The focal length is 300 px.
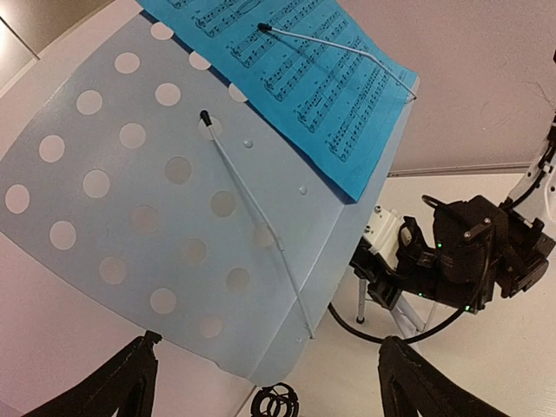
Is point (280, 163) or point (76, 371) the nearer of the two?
point (280, 163)

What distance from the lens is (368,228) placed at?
0.30 meters

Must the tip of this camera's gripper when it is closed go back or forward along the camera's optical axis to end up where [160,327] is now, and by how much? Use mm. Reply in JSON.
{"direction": "forward", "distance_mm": 97}

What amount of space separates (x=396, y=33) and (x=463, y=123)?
0.29 metres

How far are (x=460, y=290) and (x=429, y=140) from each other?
0.64 meters

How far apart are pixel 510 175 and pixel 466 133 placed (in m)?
0.17

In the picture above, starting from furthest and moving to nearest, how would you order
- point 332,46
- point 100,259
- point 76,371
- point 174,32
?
point 76,371, point 332,46, point 174,32, point 100,259

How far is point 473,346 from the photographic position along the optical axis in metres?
0.43

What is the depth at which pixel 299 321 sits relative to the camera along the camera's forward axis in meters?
0.24

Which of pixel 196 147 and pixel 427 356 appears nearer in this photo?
pixel 196 147

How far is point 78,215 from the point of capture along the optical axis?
172mm

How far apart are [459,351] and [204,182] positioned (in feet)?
1.85

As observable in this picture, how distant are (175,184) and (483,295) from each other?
11.93 inches

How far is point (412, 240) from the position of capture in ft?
1.03

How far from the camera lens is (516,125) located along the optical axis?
539 mm

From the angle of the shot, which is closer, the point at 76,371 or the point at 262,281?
the point at 262,281

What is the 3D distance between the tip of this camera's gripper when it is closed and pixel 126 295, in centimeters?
13.3

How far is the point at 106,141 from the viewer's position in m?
0.19

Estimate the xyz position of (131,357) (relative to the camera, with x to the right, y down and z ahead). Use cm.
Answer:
(-4.2, 4.7, 7.5)

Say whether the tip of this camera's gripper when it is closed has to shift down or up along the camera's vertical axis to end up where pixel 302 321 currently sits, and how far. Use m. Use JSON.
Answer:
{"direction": "down", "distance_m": 0.050}

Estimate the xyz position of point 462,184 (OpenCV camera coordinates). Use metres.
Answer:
(0.527, -0.052, 0.695)

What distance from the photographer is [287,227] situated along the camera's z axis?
0.823ft

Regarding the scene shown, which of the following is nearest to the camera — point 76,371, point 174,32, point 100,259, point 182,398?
point 100,259

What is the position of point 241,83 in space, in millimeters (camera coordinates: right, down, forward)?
(-25, -104, 242)

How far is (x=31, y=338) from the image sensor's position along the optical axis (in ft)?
1.39

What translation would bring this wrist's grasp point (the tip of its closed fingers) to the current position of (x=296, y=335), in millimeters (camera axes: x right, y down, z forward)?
(23, 62, 147)

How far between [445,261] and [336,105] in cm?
18.6
